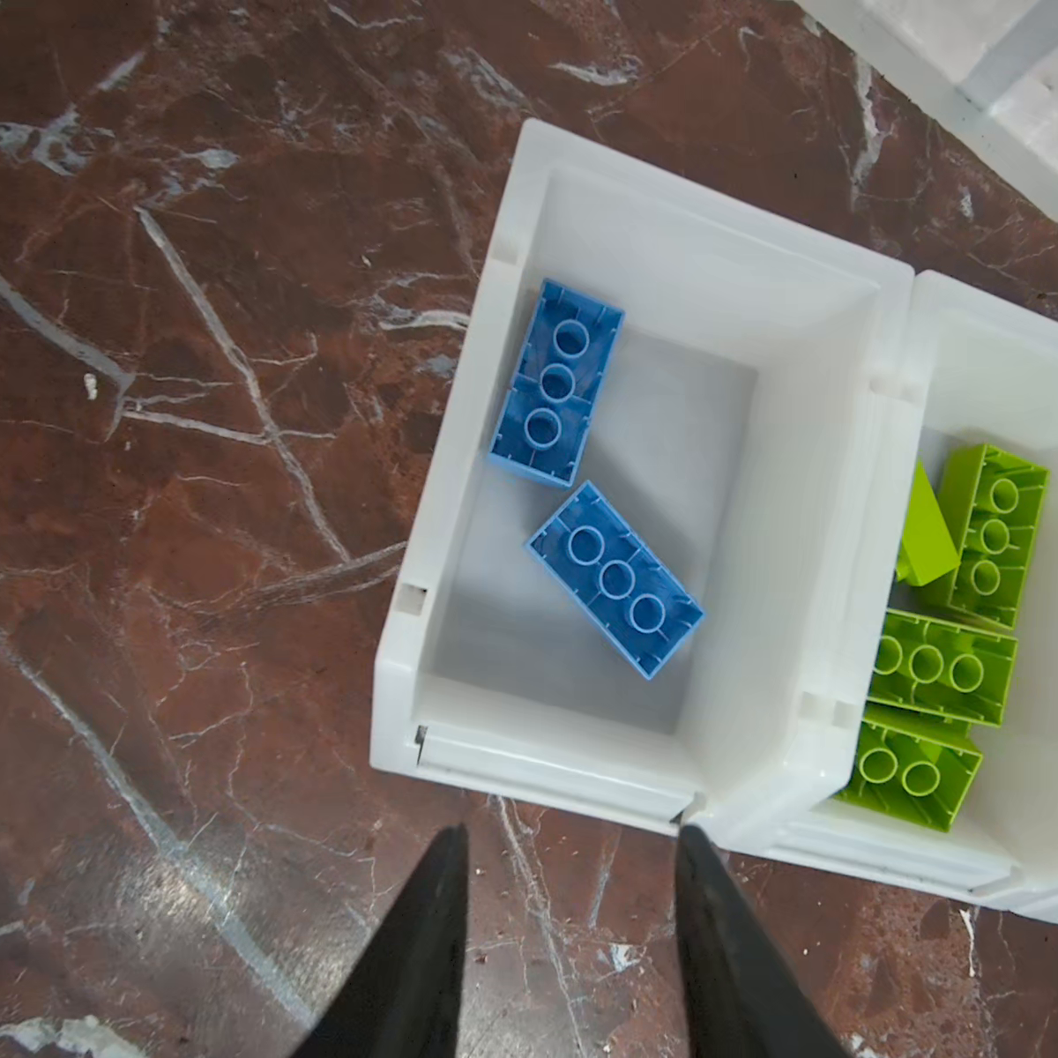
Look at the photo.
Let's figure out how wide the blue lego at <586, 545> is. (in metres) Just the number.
0.03
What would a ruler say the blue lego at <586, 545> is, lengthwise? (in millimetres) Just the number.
64
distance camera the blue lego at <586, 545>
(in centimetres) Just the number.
21
